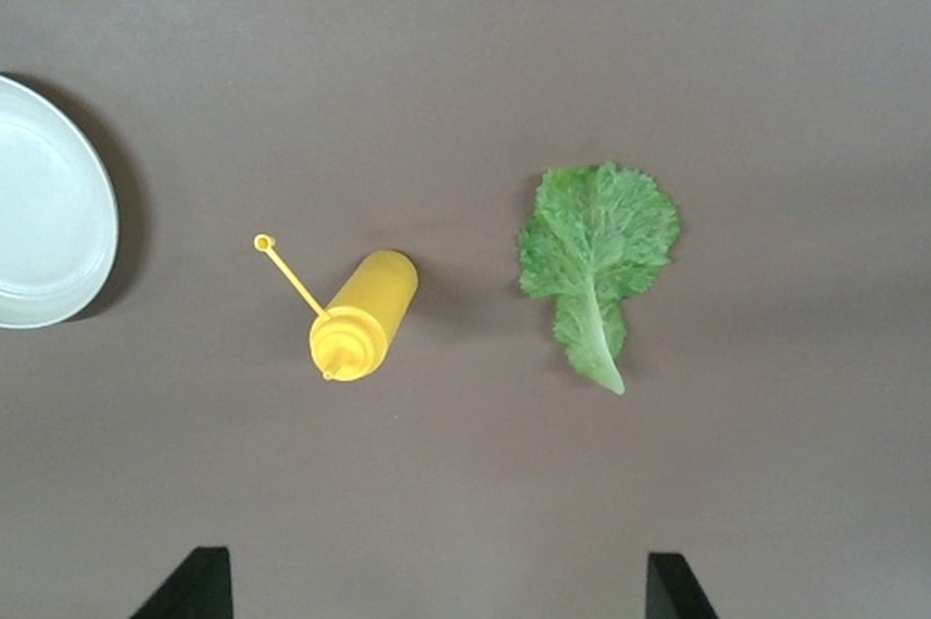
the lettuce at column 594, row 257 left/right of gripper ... right
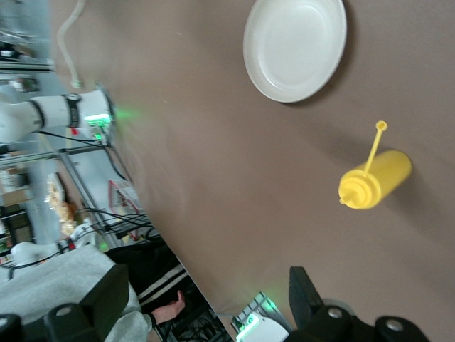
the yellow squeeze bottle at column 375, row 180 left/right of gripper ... right
